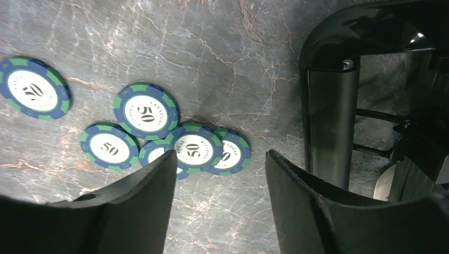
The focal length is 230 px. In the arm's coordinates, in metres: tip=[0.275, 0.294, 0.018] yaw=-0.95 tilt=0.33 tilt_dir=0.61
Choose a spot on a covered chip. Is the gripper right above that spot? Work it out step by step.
Covered chip: pixel (230, 154)
Spot straight below the gripper: (220, 148)
Gap right in the picture ≈ 0.007 m
Gap up in the picture ≈ -0.006 m
Picture right, in the arm's axes = (cos(yaw), sin(yaw)) = (cos(-0.95), sin(-0.95)) = (0.582, -0.813)
Picture up, in the arm's axes = (-sin(yaw), cos(yaw)) = (0.813, 0.582)
Move = gap right * picture right + gap up * picture up = 0.007 * (0.582, -0.813) + (-0.006) * (0.813, 0.582) = (-0.001, -0.009) m
Target = tip + move = (0.275, 0.294) + (-0.001, -0.009) = (0.274, 0.285) m
Distance to move = sqrt((-0.001)^2 + (-0.009)^2) = 0.009 m
Lined up (within 0.02 m)? 0.009 < 0.02, so yes
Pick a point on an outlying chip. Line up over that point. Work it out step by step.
Outlying chip: pixel (33, 90)
Spot straight below the gripper: (220, 148)
Gap right in the picture ≈ -0.111 m
Gap up in the picture ≈ 0.041 m
Picture right, in the arm's axes = (cos(yaw), sin(yaw)) = (cos(-0.95), sin(-0.95)) = (0.582, -0.813)
Picture up, in the arm's axes = (-sin(yaw), cos(yaw)) = (0.813, 0.582)
Move = gap right * picture right + gap up * picture up = -0.111 * (0.582, -0.813) + 0.041 * (0.813, 0.582) = (-0.031, 0.114) m
Target = tip + move = (0.275, 0.294) + (-0.031, 0.114) = (0.244, 0.408) m
Distance to move = sqrt((-0.031)^2 + 0.114^2) = 0.118 m
Lined up already (within 0.02 m)? 0.118 >= 0.02, so no
